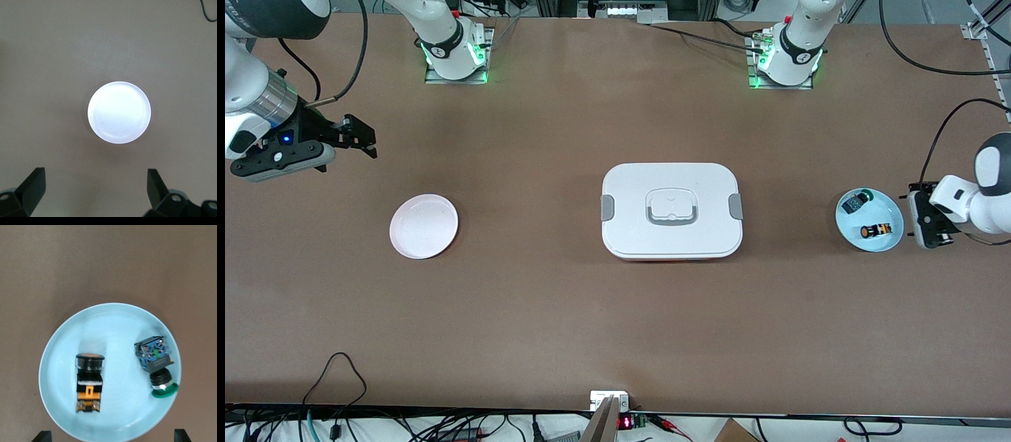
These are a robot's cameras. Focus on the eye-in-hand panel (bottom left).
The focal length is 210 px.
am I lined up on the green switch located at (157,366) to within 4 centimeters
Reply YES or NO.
NO
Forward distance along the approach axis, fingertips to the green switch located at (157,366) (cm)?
10.5 centimeters
